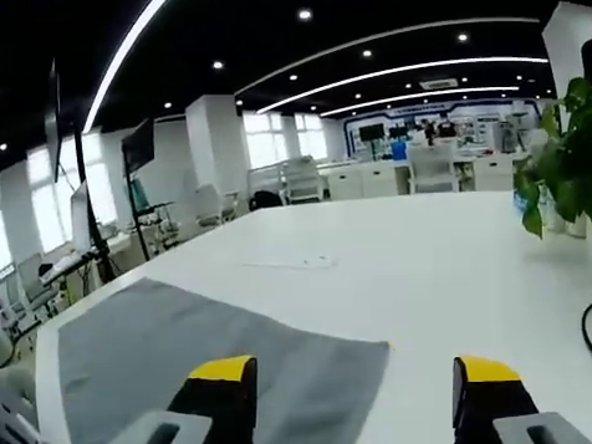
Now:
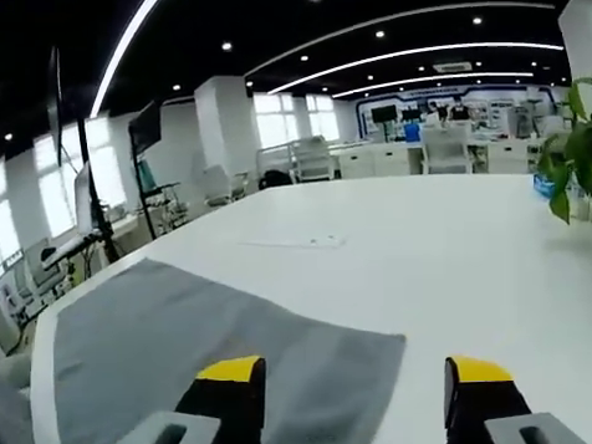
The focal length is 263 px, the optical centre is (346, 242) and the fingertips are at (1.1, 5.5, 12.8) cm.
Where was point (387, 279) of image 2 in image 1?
[372, 294]
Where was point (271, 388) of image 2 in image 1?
[263, 390]
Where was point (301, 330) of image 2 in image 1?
[298, 341]
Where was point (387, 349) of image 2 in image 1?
[372, 355]
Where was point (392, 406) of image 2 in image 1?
[376, 405]
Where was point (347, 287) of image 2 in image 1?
[337, 303]
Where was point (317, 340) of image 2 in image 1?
[313, 349]
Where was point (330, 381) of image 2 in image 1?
[324, 385]
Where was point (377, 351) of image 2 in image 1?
[364, 357]
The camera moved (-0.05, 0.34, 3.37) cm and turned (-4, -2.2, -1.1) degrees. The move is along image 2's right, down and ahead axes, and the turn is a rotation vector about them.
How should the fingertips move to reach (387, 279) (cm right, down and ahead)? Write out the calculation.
Same point in image 1: (372, 294)
Lens distortion: small
With the camera's turn undone = (372, 294) rotated by (4, 2.2, 1.1) degrees = (381, 276)
Parallax in x = 381 - 387 = -6 px, too small to triangulate
Depth ≈ 32.2 cm
Right of the camera = (x - centre x) * depth / focal length = (387 - 346) * 32.2 / 263 = 5.0 cm
Down from the camera = (y - centre y) * depth / focal length = (279 - 242) * 32.2 / 263 = 4.5 cm
Offset = (right, down, depth) - fingertips = (5.0, 4.5, 32.2) - (1.1, 5.5, 12.8) = (3.9, -1.0, 19.4) cm
Is that point where the fingertips would close? no
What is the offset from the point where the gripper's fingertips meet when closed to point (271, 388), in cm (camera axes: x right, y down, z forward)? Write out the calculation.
Same point in image 1: (263, 390)
Lens distortion: too large to triangulate
Depth ≈ 18.8 cm
Right of the camera ≈ -6.2 cm
Down from the camera ≈ 12.2 cm
Offset = (right, down, depth) - fingertips = (-6.2, 12.2, 18.8) - (1.1, 5.5, 12.8) = (-7.3, 6.7, 6.0) cm
Is that point where the fingertips would close? no
